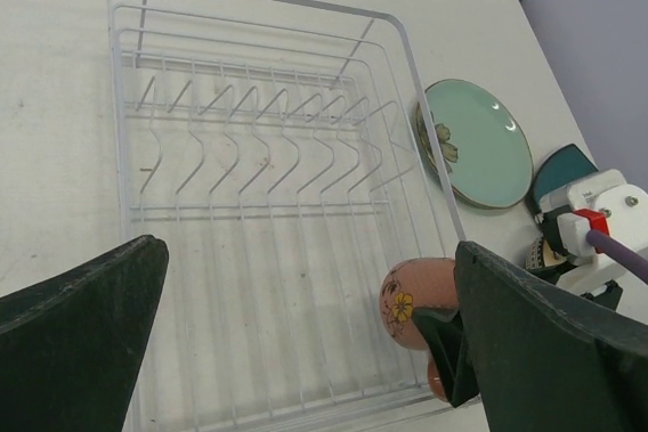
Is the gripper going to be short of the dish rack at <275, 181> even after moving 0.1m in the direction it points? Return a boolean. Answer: true
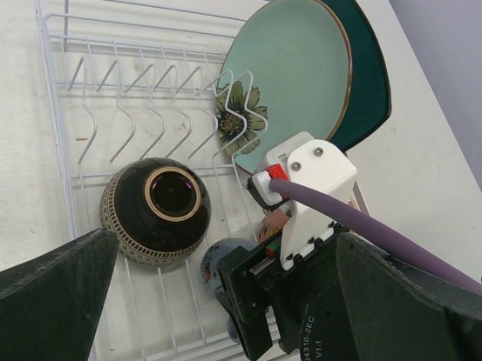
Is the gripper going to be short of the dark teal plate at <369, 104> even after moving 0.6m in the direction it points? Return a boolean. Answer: false
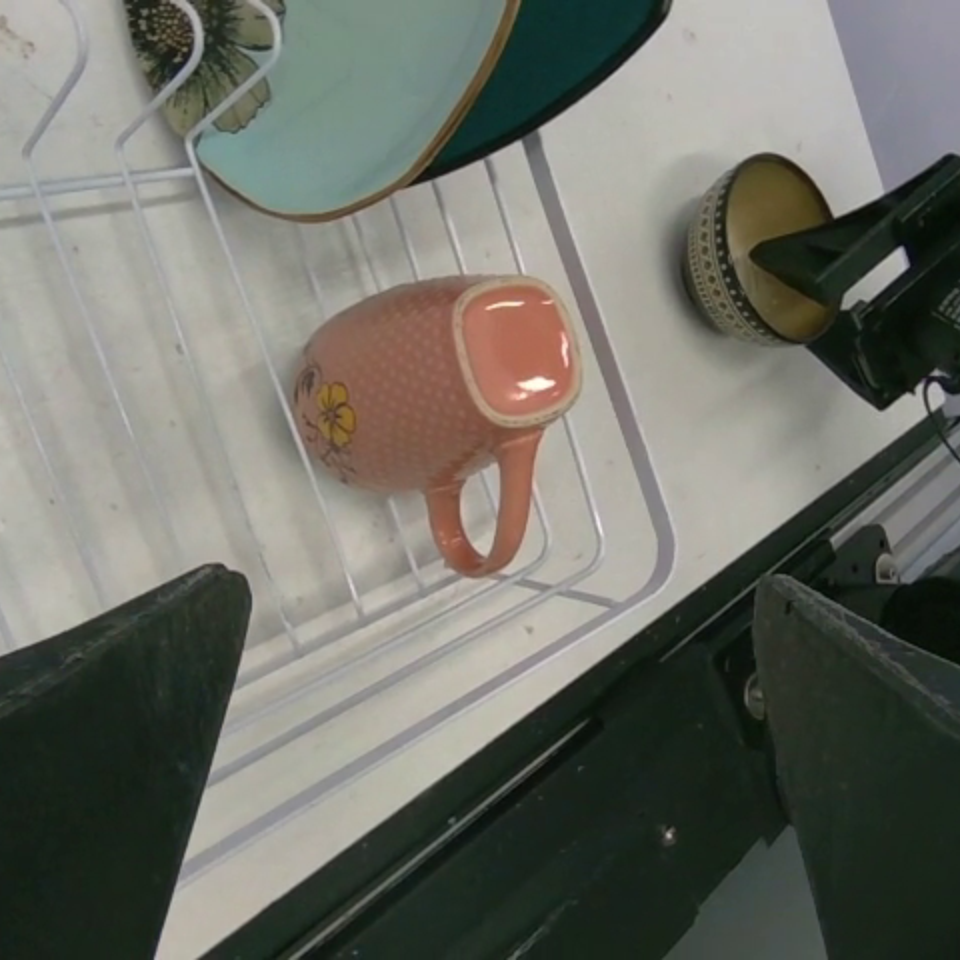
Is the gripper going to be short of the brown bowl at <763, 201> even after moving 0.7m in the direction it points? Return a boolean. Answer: false
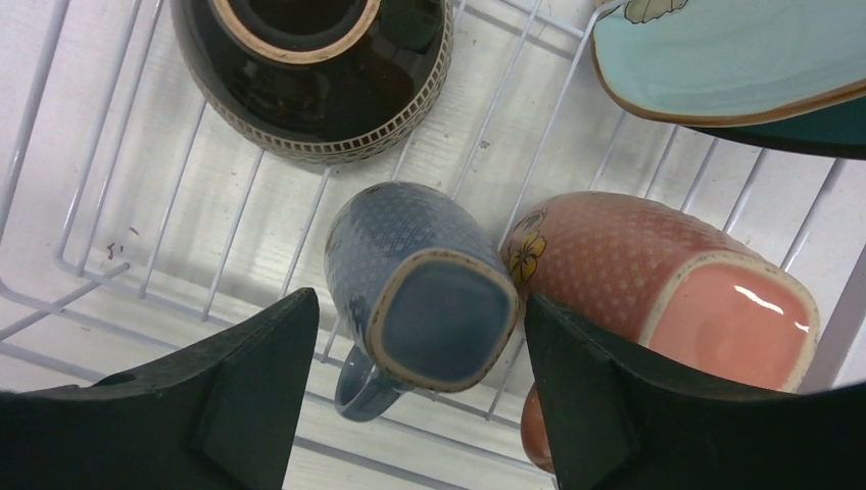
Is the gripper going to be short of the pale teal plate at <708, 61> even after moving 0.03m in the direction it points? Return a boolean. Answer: true
